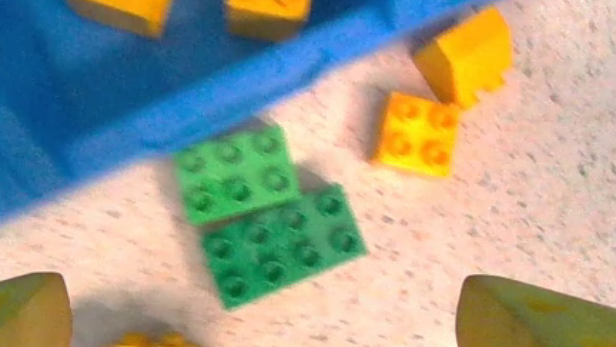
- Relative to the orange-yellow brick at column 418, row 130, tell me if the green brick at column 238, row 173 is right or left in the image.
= left
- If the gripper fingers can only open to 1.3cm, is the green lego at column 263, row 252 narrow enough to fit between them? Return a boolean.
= false
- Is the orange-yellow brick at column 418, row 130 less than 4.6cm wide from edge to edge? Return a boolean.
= true
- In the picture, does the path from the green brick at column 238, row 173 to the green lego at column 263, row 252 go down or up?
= down
